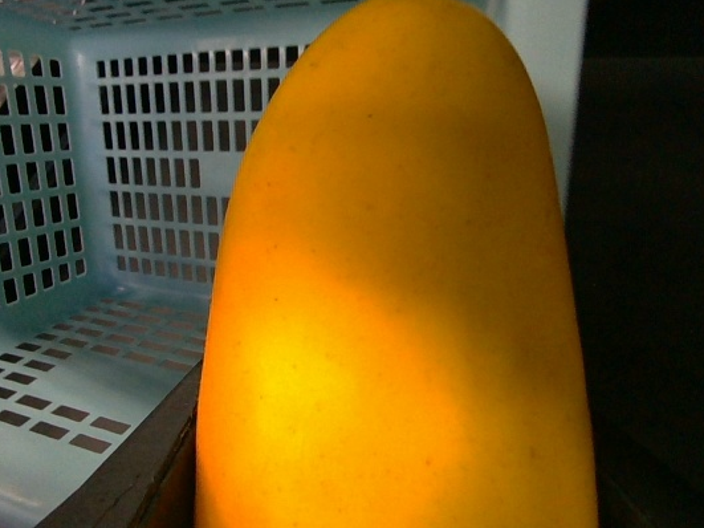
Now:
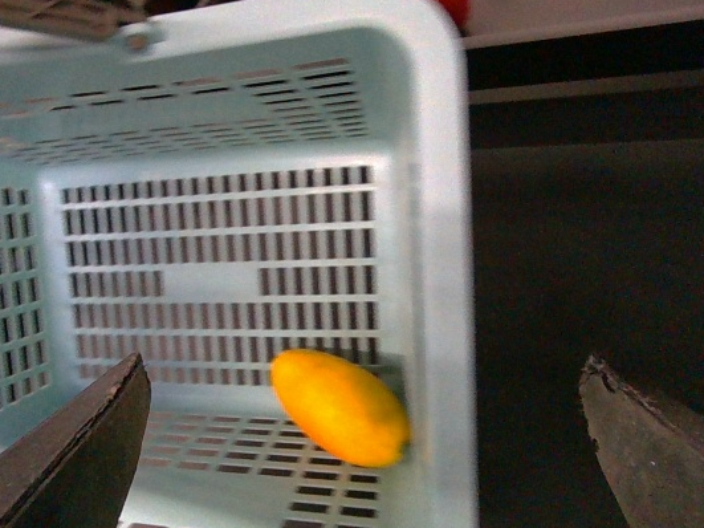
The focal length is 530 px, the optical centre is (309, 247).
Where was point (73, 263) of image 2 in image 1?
[109, 145]
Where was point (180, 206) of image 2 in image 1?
[220, 84]
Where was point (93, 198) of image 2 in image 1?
[128, 72]
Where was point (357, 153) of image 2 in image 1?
hidden
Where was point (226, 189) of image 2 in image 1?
[271, 64]
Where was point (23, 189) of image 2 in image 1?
[53, 58]
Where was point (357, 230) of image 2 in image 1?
hidden
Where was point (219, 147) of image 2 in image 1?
[265, 9]
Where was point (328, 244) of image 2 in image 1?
hidden
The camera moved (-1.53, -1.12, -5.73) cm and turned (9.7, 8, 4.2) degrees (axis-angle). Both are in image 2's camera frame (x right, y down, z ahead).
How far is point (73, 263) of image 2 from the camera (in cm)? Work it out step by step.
Match in image 1: (109, 145)
Lens distortion: small
With the camera's turn undone = (109, 145) rotated by (-9.7, -8, -4.2) degrees = (19, 251)
Shift in x = 19 - 73 = -54 px
Pixels from centre = 19 - 309 = -290 px
Depth = (focal length * move right - pixels from centre * move ahead) / shift = (530 * (-1.53) - (-290) * (-5.73)) / (-54) = (-810.9 - 1661.7) / (-54) = -2472.6 / (-54) = 45.8 cm
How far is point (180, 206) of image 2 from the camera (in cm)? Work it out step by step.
Match in image 1: (220, 84)
Lens distortion: small
With the camera's turn undone = (220, 84) rotated by (-9.7, -8, -4.2) degrees = (138, 184)
Shift in x = 138 - 180 = -42 px
Pixels from centre = 138 - 309 = -171 px
Depth = (focal length * move right - pixels from centre * move ahead) / shift = (530 * (-1.53) - (-171) * (-5.73)) / (-42) = (-810.9 - 979.83) / (-42) = -1790.73 / (-42) = 42.6 cm
